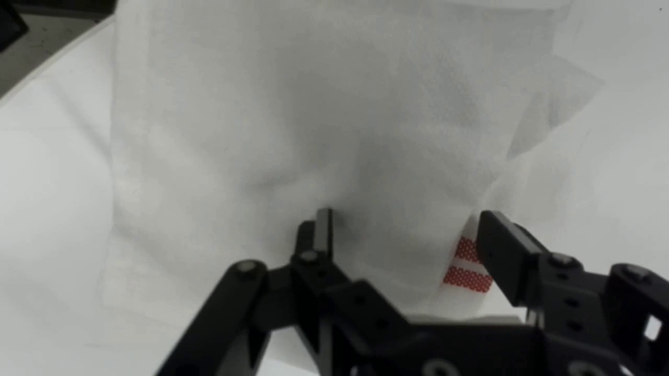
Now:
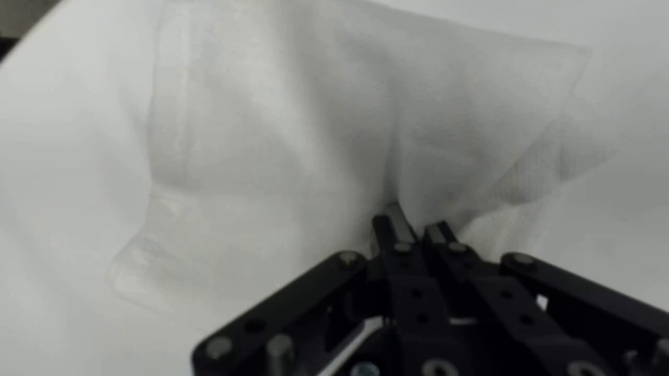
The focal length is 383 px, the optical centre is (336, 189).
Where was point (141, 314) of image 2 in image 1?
out of view
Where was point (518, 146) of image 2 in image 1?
[378, 206]
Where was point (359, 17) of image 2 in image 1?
[211, 138]
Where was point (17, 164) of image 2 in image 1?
out of view
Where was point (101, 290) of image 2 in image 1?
out of view
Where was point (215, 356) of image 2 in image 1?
on the gripper
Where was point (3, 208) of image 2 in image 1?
out of view
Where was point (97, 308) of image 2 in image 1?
out of view
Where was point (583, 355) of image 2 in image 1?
on the gripper
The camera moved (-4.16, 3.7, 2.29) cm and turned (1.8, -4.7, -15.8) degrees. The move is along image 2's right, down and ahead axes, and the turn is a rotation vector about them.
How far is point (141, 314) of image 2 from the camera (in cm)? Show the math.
Match in image 1: out of view, so can't triangulate
Estimated depth ≈ 23.2 cm
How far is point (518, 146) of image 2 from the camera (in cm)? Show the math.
Match in image 1: (378, 206)
Lens distortion: small
Corrected for the turn = (378, 206) rotated by (-1.8, 4.7, 15.8) degrees = (402, 234)
Disparity in x = 402 - 518 = -116 px
Pixels from centre = 402 - 336 = 66 px
Depth = (focal length · move right - pixels from centre · move ahead) / disparity = (383 · (-4.16) - 66 · 2.29) / (-116) = (-1593.28 - 151.14) / (-116) = -1744.42 / (-116) = 15.0 cm
